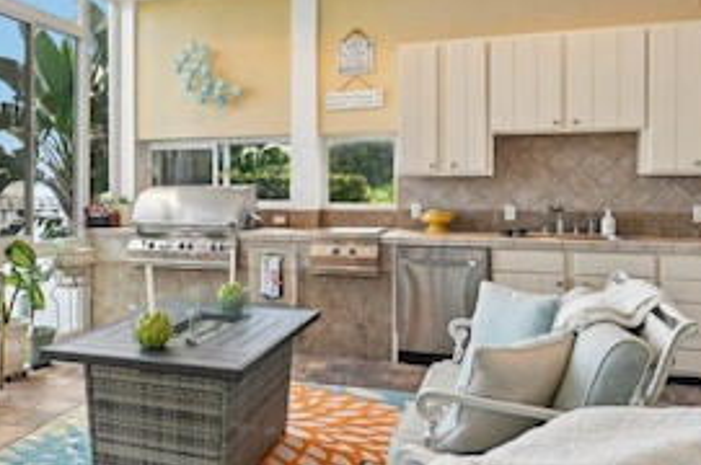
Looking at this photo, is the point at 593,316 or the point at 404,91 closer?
the point at 593,316

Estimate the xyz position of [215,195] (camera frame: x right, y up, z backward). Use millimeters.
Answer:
(-1120, 311, -5405)

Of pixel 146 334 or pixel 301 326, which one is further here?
pixel 301 326

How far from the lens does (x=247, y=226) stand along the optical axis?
215 inches

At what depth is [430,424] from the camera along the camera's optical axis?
2.33m

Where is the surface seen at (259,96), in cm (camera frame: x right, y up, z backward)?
(-82, 119, -582)

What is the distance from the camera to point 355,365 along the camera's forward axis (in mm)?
5022

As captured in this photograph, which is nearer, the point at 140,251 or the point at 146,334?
the point at 146,334

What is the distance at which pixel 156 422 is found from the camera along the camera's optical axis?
2.67 metres

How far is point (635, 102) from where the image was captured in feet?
16.7

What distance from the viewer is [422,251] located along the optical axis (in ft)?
16.6

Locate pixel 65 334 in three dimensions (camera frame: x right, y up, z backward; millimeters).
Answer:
(-2443, -877, -5482)

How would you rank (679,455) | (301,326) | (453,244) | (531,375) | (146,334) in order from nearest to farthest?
(679,455) → (531,375) → (146,334) → (301,326) → (453,244)

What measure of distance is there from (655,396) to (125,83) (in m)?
5.15

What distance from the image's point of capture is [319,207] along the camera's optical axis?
578 cm

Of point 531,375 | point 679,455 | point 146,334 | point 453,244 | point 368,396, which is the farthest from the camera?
point 453,244

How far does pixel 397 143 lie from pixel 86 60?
2.78 metres

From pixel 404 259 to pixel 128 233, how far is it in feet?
7.60

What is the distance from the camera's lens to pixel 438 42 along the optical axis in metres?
5.34

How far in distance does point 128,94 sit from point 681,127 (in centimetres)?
433

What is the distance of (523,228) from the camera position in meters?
5.52

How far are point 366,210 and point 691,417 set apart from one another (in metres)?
4.54

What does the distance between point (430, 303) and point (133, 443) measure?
276cm
